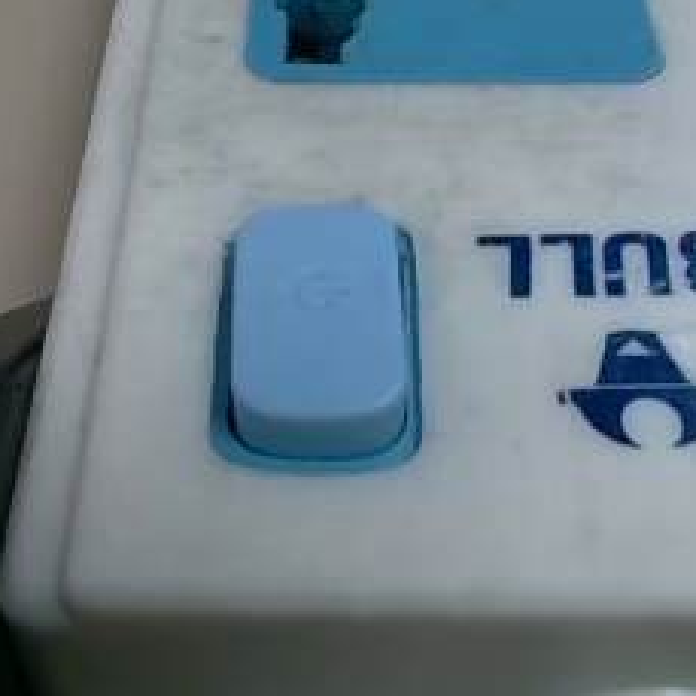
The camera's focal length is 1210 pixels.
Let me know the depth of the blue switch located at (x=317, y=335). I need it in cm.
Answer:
7.2cm
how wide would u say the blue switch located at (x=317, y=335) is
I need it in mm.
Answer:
11mm
